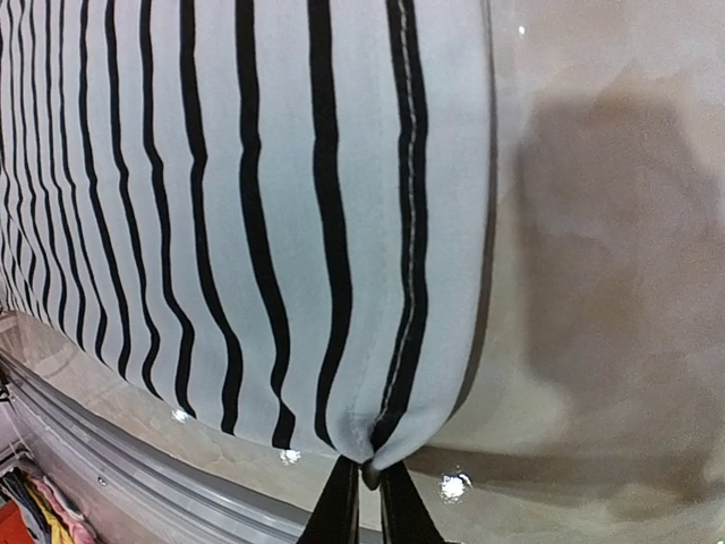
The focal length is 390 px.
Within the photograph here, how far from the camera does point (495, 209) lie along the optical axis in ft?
0.218

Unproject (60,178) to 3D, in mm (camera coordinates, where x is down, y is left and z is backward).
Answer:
(-37, 122, -119)

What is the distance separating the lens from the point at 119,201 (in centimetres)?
10.7

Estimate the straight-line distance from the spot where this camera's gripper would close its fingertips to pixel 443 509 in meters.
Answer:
0.029

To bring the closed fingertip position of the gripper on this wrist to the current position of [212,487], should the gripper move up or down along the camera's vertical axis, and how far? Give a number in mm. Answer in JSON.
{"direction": "down", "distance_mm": 49}

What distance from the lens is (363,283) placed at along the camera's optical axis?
0.082 m

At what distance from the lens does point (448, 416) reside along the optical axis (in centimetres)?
8.3

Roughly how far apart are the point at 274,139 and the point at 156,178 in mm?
44

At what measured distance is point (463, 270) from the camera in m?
0.071

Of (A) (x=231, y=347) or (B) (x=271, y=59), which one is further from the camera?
(A) (x=231, y=347)

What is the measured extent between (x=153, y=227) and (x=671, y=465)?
0.156 metres

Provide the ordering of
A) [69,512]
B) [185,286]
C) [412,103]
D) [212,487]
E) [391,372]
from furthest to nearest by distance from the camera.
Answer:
[69,512] → [212,487] → [185,286] → [391,372] → [412,103]

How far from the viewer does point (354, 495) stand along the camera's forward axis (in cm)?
7.7

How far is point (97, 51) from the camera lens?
0.091m

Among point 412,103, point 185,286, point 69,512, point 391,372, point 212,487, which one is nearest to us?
point 412,103

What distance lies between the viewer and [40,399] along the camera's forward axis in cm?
26.8

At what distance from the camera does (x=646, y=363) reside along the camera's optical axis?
0.206 ft

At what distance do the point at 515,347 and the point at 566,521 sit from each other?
0.062 meters

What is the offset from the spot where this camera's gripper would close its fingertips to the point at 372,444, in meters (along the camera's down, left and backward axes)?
(-0.009, -0.001, 0.004)

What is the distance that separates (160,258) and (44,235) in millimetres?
97

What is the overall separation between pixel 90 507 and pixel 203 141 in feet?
1.905

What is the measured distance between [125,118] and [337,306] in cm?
8.5

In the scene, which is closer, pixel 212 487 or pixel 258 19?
pixel 258 19

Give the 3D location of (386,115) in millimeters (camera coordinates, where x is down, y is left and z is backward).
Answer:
(-29, -4, -67)

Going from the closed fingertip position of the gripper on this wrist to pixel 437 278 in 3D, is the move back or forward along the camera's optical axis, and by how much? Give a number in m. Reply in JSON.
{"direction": "back", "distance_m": 0.019}

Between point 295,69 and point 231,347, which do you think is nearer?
point 295,69

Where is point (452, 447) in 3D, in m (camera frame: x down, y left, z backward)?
(0.044, -0.022, -0.088)
